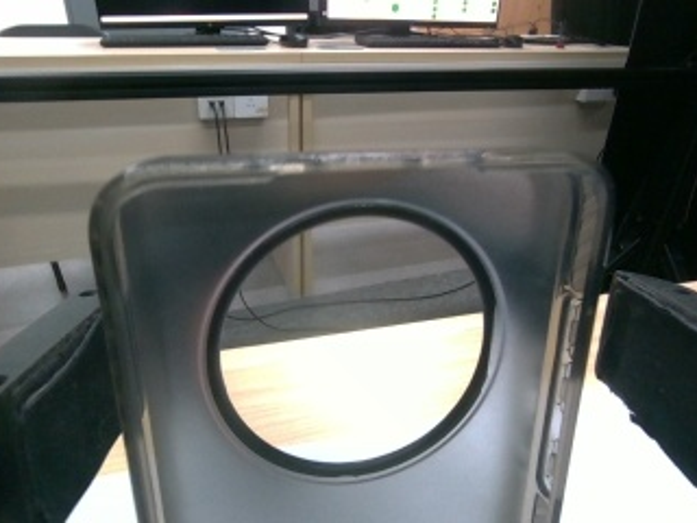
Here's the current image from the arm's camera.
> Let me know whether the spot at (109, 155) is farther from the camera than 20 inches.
Yes.
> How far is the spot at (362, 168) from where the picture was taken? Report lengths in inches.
Around 2 inches.
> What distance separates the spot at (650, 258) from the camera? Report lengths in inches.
Around 53 inches.
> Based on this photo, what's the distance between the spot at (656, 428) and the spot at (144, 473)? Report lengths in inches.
Around 3 inches.
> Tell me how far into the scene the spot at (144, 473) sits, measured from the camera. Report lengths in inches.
Around 3 inches.
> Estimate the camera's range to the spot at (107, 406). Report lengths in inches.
Around 3 inches.
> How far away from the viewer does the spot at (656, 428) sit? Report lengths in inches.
Around 3 inches.
